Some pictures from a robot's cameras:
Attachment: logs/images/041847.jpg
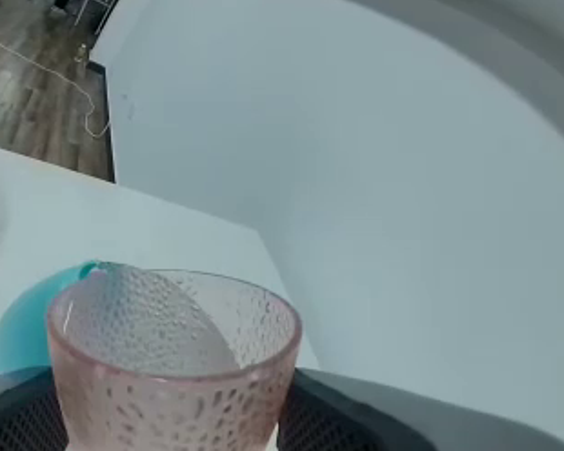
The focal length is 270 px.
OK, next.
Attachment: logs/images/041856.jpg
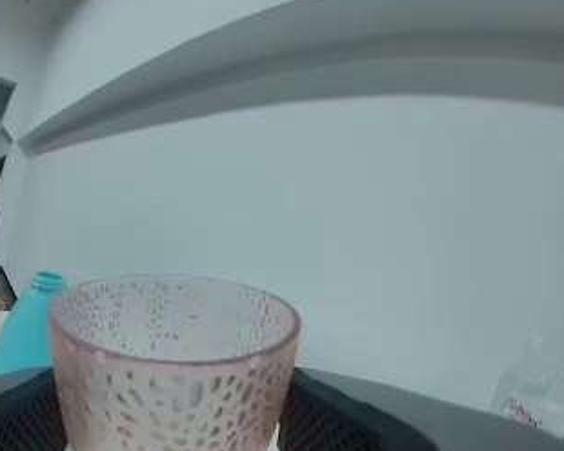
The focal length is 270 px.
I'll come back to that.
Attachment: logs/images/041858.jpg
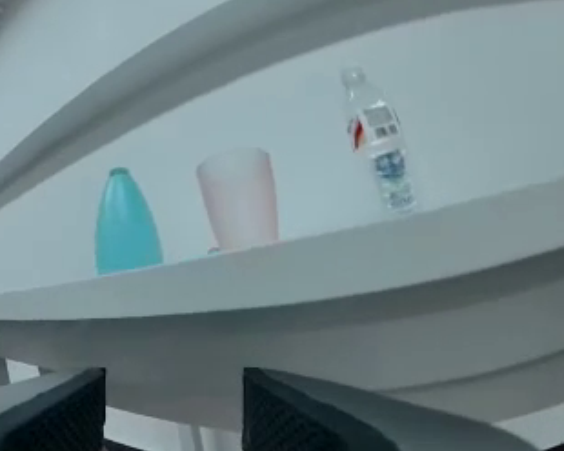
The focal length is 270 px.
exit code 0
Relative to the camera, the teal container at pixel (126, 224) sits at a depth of 264 millimetres.
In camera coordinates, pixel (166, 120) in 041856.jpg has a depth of 921 millimetres.
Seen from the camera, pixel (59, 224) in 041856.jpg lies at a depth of 1266 millimetres.
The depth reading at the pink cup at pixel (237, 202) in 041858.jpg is 246 millimetres.
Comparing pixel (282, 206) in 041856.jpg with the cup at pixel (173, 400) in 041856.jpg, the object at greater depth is pixel (282, 206) in 041856.jpg.
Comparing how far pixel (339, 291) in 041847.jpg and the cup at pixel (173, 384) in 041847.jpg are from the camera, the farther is pixel (339, 291) in 041847.jpg.
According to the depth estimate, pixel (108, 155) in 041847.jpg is 1535 millimetres from the camera.
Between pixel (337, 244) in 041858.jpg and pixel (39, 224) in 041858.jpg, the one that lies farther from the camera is pixel (39, 224) in 041858.jpg.
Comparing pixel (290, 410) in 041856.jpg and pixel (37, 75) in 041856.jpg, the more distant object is pixel (37, 75) in 041856.jpg.
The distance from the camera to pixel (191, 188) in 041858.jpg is 820 millimetres.
